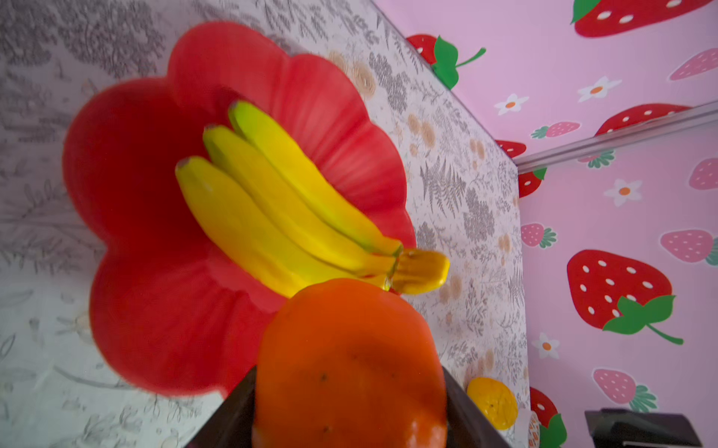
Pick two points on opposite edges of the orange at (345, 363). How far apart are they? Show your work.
Physical span ~ 5.4 cm
Edge pixels: (257, 363), (440, 363)
Apparent span = 440 - 257 = 183 px
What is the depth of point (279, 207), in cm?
17.3
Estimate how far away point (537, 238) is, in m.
0.70
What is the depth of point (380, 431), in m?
0.06
